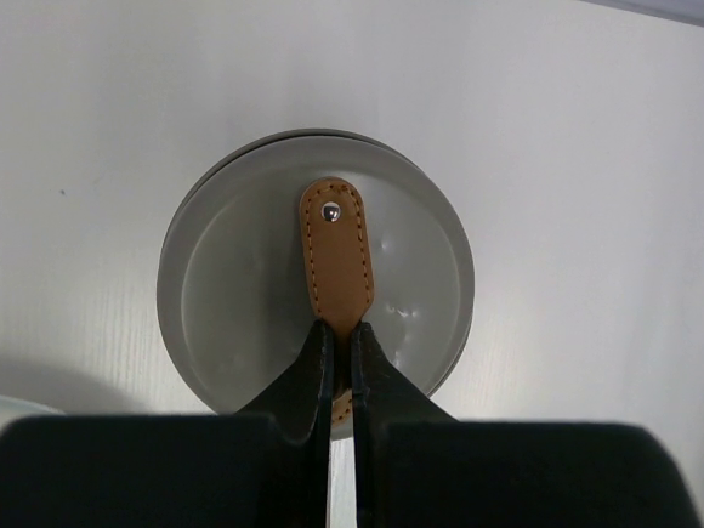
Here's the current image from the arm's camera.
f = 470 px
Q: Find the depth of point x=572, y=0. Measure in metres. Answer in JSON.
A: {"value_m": 0.361}
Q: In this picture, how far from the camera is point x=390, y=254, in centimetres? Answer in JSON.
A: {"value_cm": 15.1}
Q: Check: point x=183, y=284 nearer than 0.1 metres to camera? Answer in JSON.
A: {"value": false}
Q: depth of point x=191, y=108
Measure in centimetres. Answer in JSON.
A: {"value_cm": 31.6}
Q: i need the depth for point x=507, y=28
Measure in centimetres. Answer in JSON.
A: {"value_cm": 35.3}
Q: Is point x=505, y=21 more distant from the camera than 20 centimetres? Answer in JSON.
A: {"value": true}
